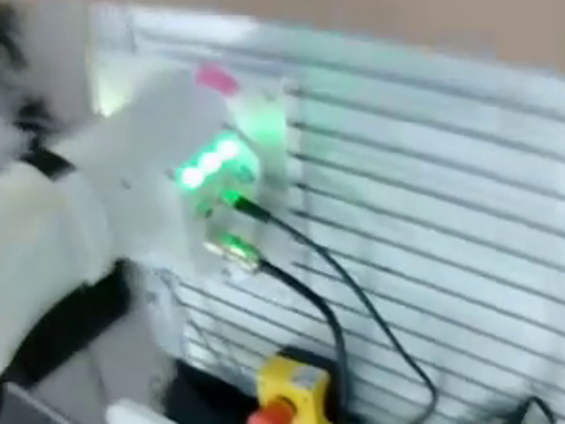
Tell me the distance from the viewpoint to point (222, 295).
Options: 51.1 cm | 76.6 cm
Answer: 76.6 cm
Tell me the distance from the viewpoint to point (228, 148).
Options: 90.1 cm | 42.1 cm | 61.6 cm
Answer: 61.6 cm
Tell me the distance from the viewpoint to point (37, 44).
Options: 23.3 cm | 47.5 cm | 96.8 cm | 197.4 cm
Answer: 197.4 cm
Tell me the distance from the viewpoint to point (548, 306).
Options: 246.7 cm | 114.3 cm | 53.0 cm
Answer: 53.0 cm
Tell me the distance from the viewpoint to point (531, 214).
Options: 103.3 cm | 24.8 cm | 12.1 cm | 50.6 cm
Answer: 50.6 cm
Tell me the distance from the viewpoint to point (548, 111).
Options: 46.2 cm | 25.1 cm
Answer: 46.2 cm
